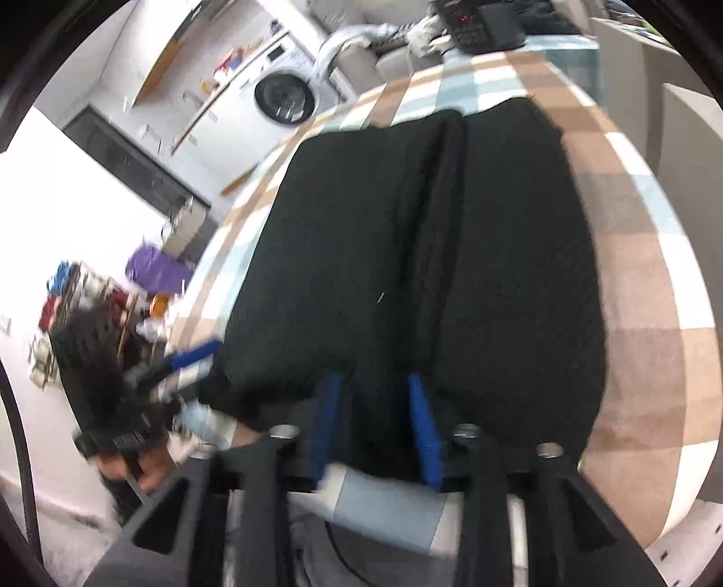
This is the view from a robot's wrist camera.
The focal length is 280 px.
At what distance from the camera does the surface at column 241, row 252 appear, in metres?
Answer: ~0.334 metres
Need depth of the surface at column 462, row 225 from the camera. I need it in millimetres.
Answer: ~158 millimetres
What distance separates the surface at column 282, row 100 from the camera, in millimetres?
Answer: ~1418 millimetres
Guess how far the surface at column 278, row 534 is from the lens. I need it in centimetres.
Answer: ~4.2 centimetres
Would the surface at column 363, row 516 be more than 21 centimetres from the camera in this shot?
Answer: No
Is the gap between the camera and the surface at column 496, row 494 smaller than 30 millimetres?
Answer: No
